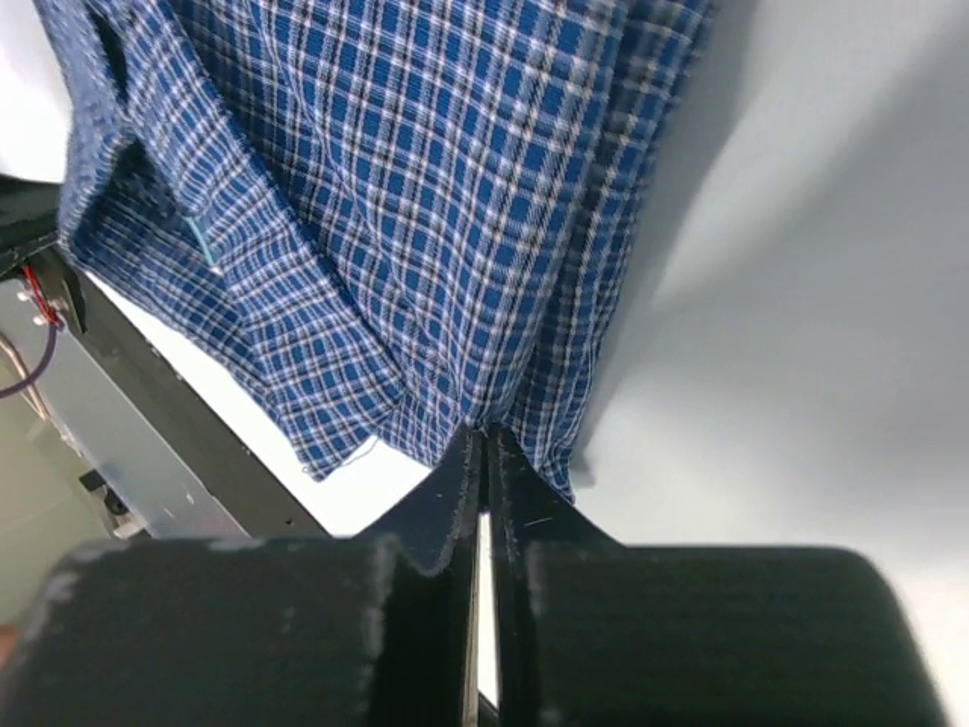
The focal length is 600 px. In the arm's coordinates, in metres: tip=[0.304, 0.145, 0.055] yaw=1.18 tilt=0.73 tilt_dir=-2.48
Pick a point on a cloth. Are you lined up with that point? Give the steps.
Cloth: at (374, 197)
Where the gripper would land if lowered vertically: (527, 386)
Error right in the image ≈ -0.041 m
Error up in the image ≈ 0.047 m
Image right, in the arm's axes = (cos(yaw), sin(yaw)) = (cos(1.18), sin(1.18)) = (0.381, 0.925)
Image up, in the arm's axes = (-sin(yaw), cos(yaw)) = (-0.925, 0.381)
Move = error right × image right + error up × image up = -0.041 × (0.381, 0.925) + 0.047 × (-0.925, 0.381) = (-0.059, -0.020) m
Target = tip + move = (0.304, 0.145) + (-0.059, -0.020) = (0.245, 0.125) m
Distance to move = √((-0.059)² + (-0.020)²) = 0.062 m
Lined up (within 0.02 m)? 0.062 ≥ 0.02, so no
